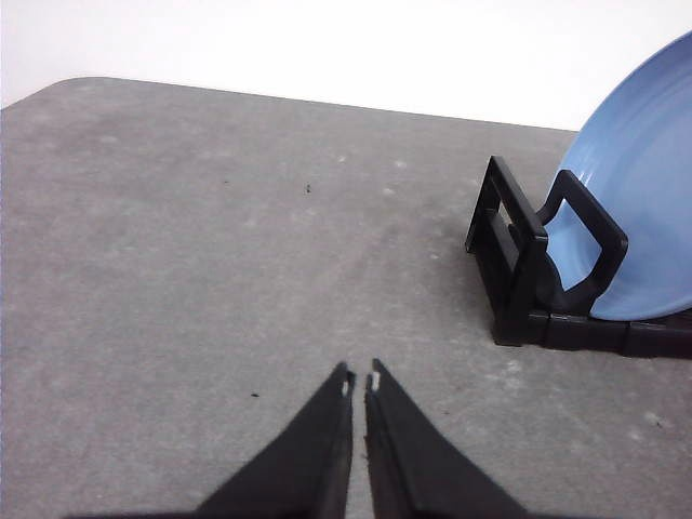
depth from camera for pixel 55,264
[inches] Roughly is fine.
13 inches
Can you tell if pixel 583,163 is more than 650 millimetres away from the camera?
nope
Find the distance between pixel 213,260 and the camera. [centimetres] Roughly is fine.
35 centimetres
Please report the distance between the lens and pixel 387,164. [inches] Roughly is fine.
21 inches
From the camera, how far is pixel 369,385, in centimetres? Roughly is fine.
11 centimetres
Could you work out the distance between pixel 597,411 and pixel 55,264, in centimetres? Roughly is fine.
35 centimetres
